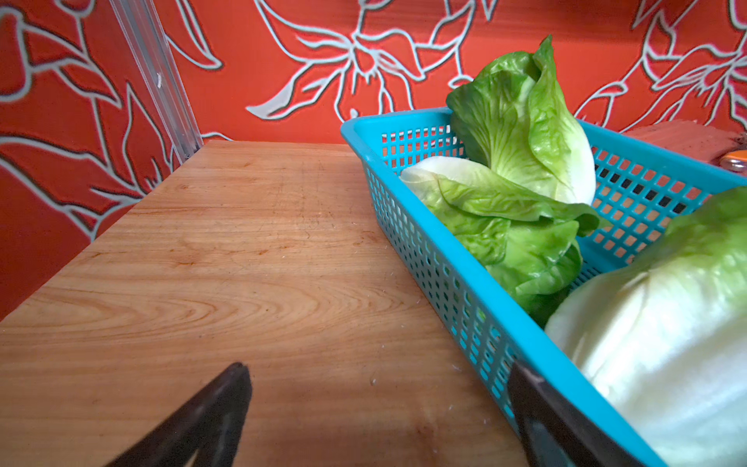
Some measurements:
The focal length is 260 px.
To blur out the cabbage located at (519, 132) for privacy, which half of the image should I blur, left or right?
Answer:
Right
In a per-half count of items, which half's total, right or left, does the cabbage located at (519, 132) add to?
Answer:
Right
